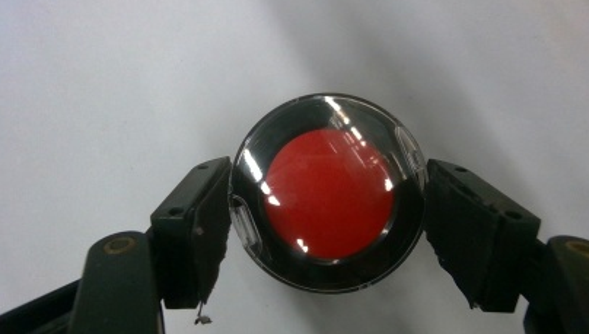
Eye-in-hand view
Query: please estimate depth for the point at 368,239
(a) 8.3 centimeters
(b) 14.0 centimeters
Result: a
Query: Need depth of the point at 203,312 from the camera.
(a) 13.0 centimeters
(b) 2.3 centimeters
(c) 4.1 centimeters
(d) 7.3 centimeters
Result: a
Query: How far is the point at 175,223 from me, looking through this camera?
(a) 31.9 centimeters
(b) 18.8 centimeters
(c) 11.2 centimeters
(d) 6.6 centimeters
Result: d
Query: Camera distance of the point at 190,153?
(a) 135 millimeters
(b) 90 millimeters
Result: a
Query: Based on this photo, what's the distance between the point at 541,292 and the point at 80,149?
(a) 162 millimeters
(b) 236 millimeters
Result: a
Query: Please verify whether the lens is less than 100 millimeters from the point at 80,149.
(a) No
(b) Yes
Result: a
